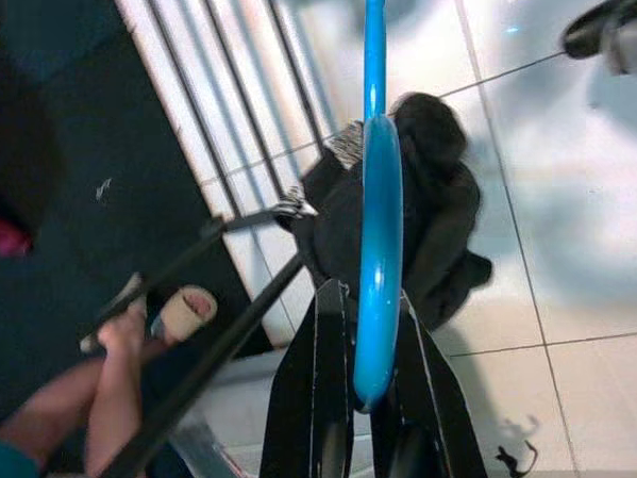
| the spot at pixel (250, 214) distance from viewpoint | 0.864 meters |
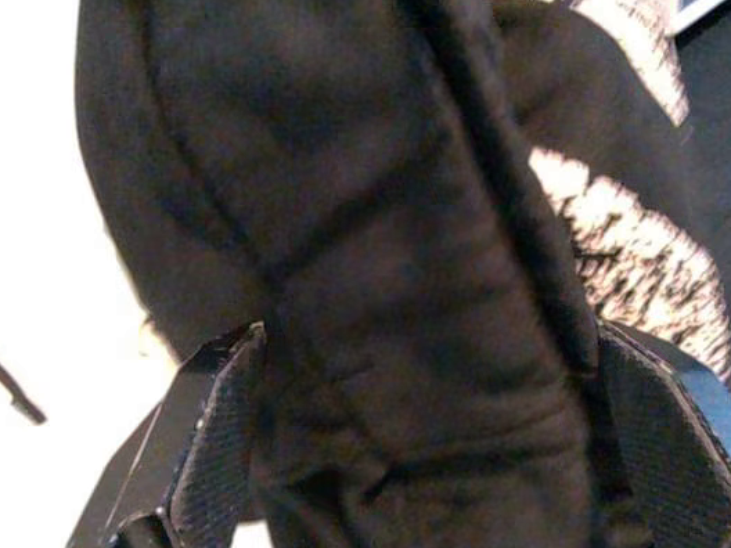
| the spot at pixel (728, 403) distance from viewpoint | 0.080 meters |
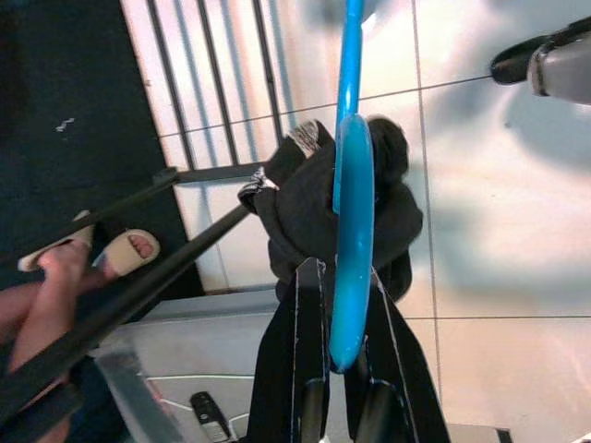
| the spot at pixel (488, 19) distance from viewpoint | 0.672 meters |
